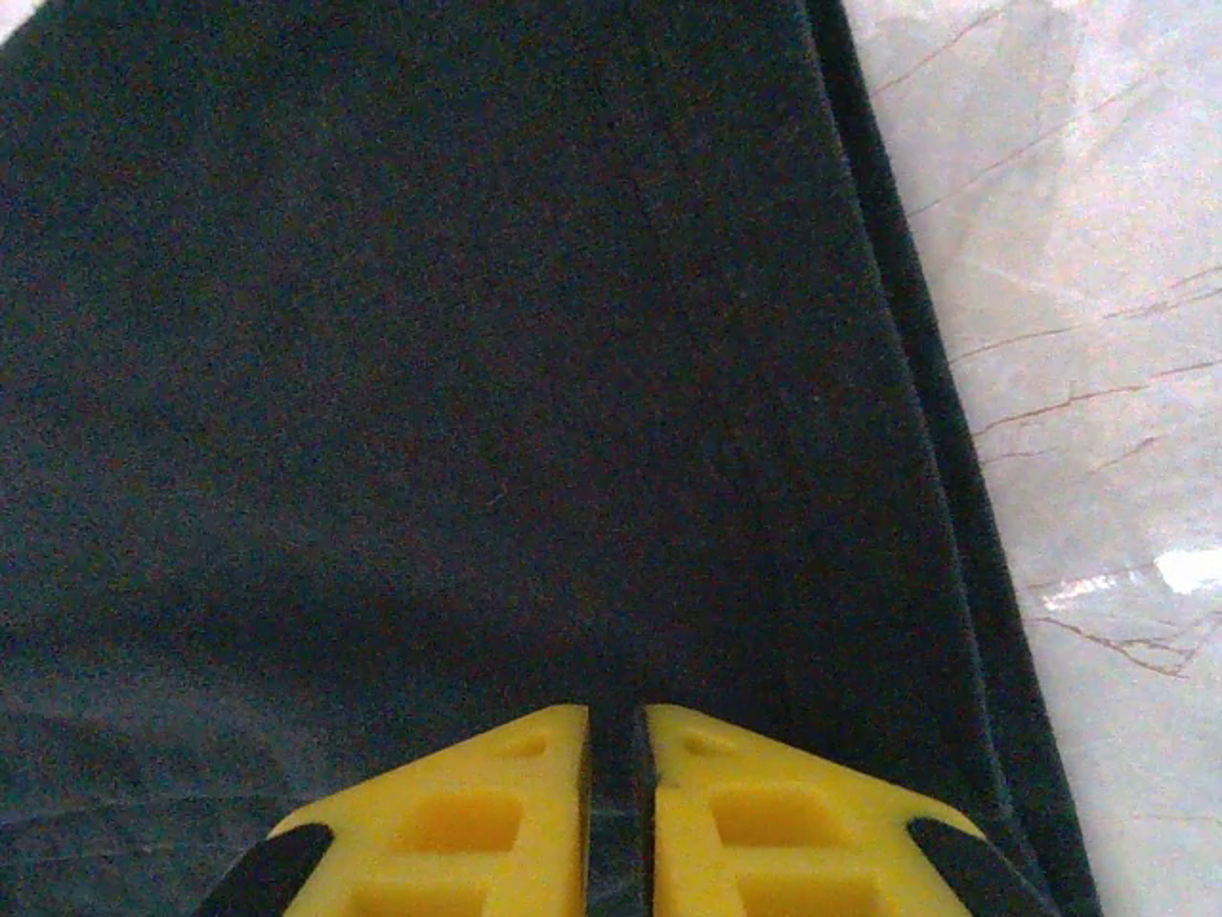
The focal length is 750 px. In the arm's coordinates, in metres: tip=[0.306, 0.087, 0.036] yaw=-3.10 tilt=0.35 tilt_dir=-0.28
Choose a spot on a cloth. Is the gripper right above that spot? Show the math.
Cloth: pixel (472, 362)
Going straight down, the gripper lands at: (645, 679)
Offset right in the picture ≈ -0.025 m
Offset up in the picture ≈ 0.043 m
Picture right, in the arm's axes = (cos(yaw), sin(yaw)) = (cos(-3.10), sin(-3.10)) = (-0.999, -0.042)
Picture up, in the arm's axes = (-sin(yaw), cos(yaw)) = (0.042, -0.999)
Move = offset right × picture right + offset up × picture up = -0.025 × (-0.999, -0.042) + 0.043 × (0.042, -0.999) = (0.027, -0.042) m
New position = tip + move = (0.306, 0.087) + (0.027, -0.042) = (0.333, 0.045) m
Distance to move = √(0.027² + (-0.042)²) = 0.050 m
Lined up (within 0.02 m)? 0.050 ≥ 0.02, so no
